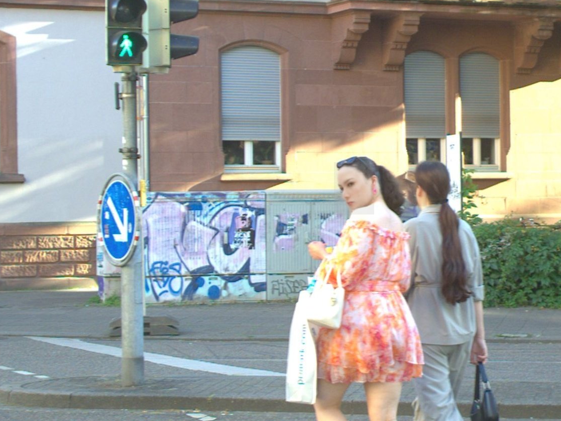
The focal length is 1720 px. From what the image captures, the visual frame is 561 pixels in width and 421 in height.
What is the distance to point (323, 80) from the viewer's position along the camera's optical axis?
99.3 ft

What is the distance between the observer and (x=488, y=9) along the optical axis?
1195 inches

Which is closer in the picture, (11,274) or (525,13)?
(11,274)

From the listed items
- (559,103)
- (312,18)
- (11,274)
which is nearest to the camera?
(11,274)

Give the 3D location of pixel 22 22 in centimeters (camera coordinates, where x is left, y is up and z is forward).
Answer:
(421, 306, 2833)

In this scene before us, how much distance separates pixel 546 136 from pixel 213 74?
6717mm

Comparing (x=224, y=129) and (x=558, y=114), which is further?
(x=558, y=114)

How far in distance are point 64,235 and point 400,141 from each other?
21.0 ft

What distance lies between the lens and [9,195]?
92.8ft

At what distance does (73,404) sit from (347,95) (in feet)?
61.6

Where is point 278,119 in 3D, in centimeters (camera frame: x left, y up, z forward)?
(3, 159, 3022)

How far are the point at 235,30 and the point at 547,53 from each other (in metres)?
6.05

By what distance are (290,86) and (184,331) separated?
10.1 meters

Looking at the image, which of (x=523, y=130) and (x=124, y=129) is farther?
(x=523, y=130)

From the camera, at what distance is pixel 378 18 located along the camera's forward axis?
2969 cm

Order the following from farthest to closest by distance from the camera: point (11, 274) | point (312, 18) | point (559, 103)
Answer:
point (559, 103)
point (312, 18)
point (11, 274)

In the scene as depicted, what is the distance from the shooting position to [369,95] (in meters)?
30.7

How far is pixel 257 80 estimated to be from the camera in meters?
30.0

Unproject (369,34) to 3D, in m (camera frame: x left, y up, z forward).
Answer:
(-1.56, 3.04, 29.97)

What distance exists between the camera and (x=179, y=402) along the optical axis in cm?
1207

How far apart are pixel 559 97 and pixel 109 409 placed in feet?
70.0

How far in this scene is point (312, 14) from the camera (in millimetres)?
30146

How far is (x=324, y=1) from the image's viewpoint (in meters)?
30.2
